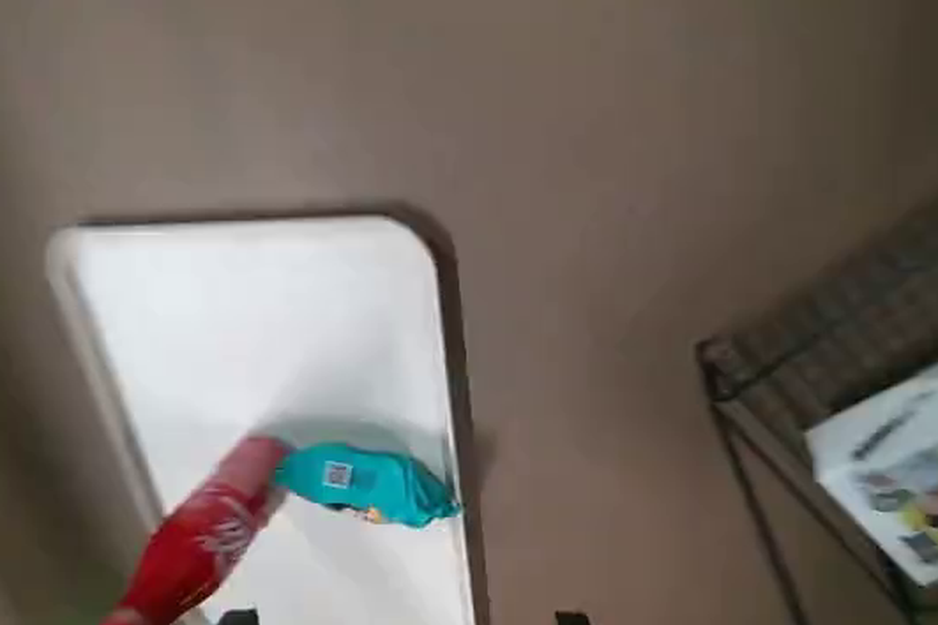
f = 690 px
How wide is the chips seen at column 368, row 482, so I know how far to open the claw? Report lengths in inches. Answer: 1.5 in.
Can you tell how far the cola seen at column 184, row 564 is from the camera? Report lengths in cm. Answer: 38.7 cm.
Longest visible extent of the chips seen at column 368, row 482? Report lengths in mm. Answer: 122 mm.
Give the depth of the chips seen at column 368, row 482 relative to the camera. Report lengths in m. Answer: 0.450 m.
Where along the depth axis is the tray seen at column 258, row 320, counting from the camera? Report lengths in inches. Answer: 17.6 in.
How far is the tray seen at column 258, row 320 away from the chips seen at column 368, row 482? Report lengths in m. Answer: 0.128 m.
